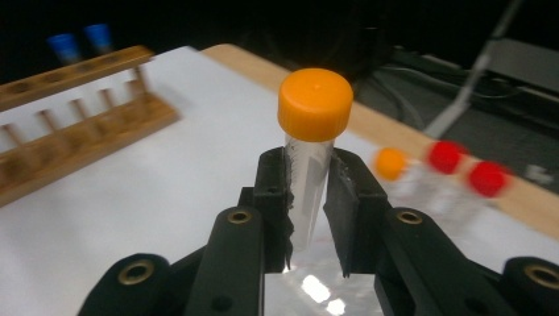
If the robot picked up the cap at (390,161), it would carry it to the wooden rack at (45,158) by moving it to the left in the frame.
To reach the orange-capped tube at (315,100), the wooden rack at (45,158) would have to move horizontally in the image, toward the right.
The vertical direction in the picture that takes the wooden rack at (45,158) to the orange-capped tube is up.
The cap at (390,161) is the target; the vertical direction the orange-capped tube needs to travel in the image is down.
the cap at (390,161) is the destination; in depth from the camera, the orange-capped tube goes farther
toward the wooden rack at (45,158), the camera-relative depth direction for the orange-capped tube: farther
